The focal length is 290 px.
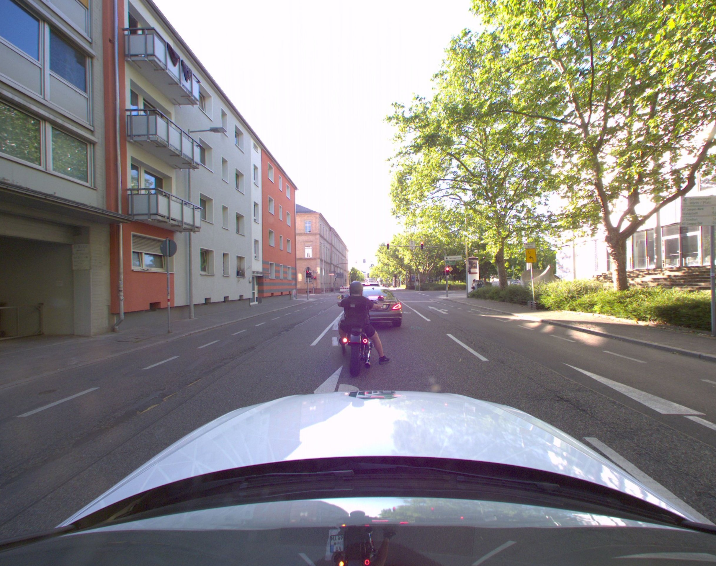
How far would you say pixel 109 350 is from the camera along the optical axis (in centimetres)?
763

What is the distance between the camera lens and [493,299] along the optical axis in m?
20.8

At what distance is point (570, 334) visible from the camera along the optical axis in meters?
8.26

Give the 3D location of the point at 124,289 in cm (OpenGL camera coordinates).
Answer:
(-800, -23, -1014)

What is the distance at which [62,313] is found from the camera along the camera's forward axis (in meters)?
9.41

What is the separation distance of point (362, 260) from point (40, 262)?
44.1 meters

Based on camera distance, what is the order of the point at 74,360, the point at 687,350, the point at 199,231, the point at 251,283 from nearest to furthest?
the point at 687,350 < the point at 74,360 < the point at 199,231 < the point at 251,283

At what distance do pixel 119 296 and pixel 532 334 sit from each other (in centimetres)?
1322

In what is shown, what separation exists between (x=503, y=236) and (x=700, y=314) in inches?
535

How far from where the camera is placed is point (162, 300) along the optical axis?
11.9m

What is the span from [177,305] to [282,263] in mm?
14655

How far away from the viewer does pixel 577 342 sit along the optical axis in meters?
7.22

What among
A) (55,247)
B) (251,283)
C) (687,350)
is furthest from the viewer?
(251,283)

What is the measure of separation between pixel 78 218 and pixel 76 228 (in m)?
0.77

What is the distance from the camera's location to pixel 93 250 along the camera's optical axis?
9256 mm

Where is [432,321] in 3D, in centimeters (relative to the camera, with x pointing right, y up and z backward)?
(299, -149, -1132)

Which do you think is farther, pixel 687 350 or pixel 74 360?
pixel 74 360

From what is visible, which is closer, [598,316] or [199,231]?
[598,316]

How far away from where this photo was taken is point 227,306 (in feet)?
57.3

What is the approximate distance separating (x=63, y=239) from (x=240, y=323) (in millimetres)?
6066

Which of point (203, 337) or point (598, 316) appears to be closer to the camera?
point (203, 337)

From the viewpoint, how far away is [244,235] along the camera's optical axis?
19.4 metres

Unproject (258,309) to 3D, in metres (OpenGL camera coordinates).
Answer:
(-6.31, -1.68, -18.54)
